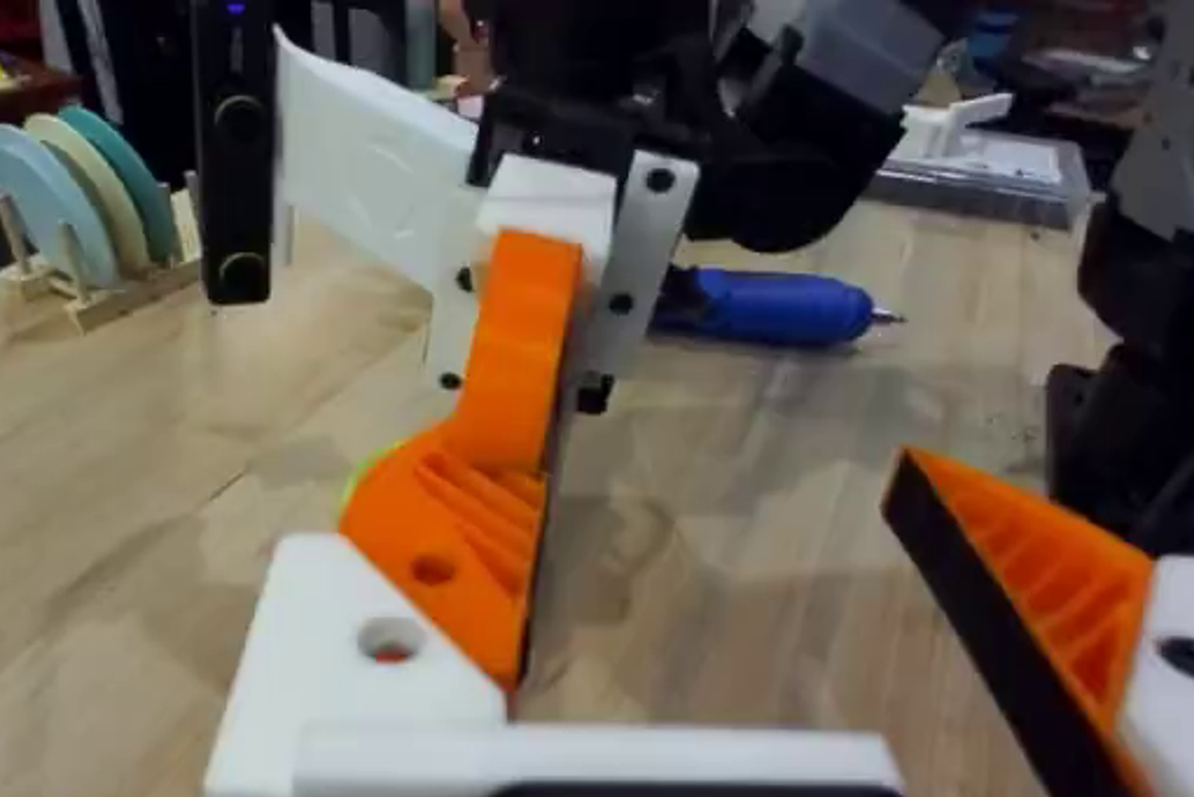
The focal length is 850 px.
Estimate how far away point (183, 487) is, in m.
0.442
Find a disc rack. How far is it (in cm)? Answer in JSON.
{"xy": [87, 199], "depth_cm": 53.2}
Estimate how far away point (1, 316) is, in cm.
57.9
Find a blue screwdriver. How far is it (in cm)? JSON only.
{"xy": [765, 305], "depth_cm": 54.6}
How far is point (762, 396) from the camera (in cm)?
52.4
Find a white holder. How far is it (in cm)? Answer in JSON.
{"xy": [101, 302], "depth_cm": 57.0}
